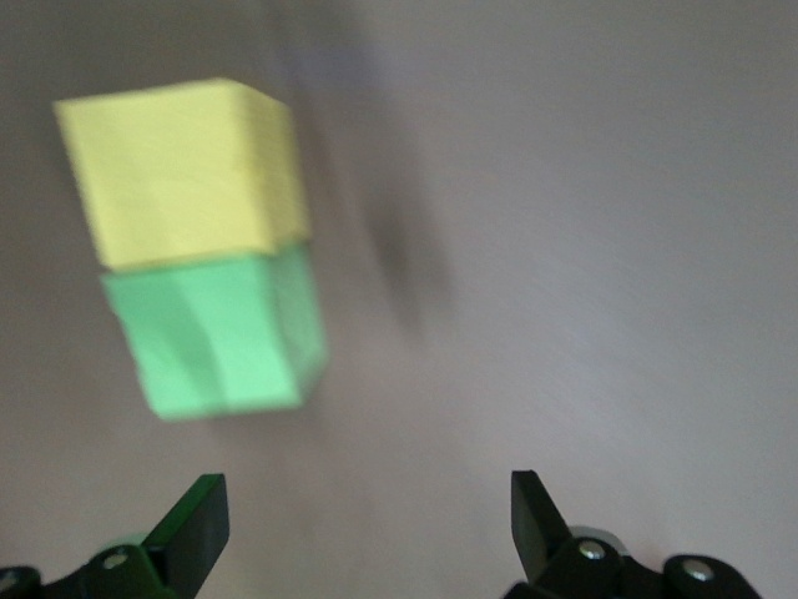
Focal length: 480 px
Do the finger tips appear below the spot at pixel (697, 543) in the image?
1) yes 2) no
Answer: 2
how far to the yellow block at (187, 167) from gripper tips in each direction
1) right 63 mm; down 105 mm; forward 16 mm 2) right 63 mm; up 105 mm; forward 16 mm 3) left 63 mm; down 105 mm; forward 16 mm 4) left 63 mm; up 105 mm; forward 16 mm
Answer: 4
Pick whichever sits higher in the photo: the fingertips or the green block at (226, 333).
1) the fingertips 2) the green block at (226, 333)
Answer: 2
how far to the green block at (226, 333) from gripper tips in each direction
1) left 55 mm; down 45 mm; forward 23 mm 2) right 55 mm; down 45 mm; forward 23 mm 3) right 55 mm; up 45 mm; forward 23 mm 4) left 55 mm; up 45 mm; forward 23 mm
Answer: 4
